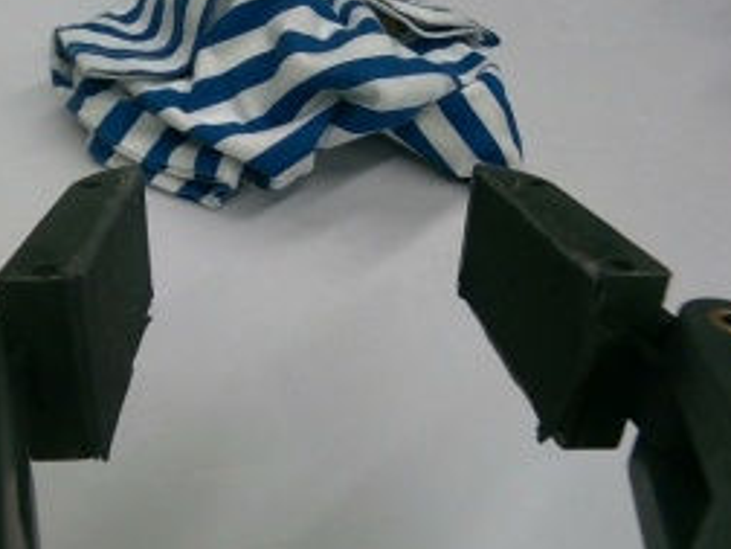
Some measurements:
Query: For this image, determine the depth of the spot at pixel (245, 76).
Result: I'd say 205 millimeters.
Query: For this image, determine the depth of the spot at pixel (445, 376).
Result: I'd say 192 millimeters.
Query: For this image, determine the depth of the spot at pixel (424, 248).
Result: I'd say 222 millimeters.
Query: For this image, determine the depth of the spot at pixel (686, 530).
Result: I'd say 73 millimeters.
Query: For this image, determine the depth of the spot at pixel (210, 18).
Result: I'd say 205 millimeters.
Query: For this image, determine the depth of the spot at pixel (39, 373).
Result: I'd say 74 millimeters.
